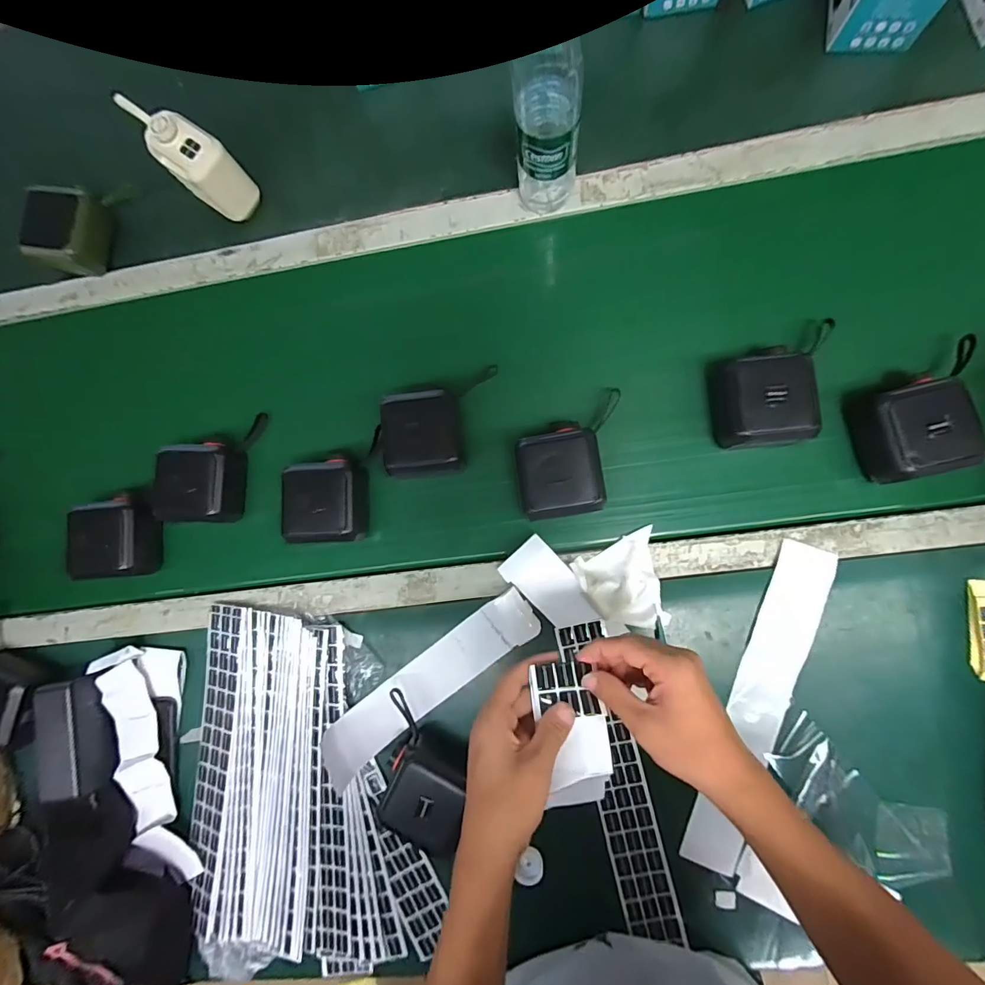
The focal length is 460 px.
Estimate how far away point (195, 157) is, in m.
0.53
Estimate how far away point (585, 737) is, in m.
0.36
